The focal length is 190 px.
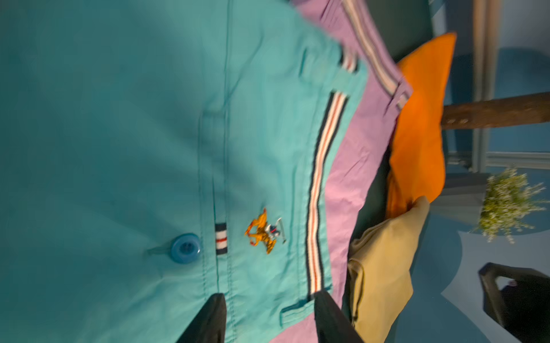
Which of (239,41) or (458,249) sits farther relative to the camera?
(458,249)

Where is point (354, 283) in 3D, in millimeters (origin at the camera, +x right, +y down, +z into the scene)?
(124, 157, 292)

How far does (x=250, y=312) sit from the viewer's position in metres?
0.150

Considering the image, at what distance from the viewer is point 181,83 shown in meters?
0.103

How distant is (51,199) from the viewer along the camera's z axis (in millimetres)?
89

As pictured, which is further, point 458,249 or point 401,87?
point 458,249

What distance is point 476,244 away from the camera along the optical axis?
0.562 meters

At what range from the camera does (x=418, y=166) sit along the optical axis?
1.205ft

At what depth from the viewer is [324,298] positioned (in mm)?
82

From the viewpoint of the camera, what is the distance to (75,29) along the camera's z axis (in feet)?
0.272

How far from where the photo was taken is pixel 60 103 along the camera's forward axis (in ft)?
0.274

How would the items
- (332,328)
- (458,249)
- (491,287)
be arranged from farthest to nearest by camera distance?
(458,249), (491,287), (332,328)

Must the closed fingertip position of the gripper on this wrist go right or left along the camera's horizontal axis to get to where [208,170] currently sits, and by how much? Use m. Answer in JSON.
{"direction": "left", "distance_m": 0.041}

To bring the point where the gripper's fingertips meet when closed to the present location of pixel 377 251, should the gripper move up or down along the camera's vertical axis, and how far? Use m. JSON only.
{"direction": "down", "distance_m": 0.069}

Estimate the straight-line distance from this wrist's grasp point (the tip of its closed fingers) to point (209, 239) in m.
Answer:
0.058

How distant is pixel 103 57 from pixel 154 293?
12.5 cm

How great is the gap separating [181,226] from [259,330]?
0.104m

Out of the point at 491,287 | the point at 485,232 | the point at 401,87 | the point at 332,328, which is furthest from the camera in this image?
the point at 485,232

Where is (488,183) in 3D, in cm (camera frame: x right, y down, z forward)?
(50.7, 2.2, 45.0)

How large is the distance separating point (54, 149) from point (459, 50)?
2.135 ft

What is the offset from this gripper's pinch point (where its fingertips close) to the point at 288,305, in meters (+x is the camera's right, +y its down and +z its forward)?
(0.013, 0.058, 0.072)

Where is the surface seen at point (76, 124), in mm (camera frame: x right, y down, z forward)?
(-90, -21, 87)

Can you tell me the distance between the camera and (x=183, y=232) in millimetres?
124

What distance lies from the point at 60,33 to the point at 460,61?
0.648 meters

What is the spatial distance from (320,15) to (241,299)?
21.2 centimetres

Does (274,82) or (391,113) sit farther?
(391,113)

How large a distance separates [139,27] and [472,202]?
67.1cm
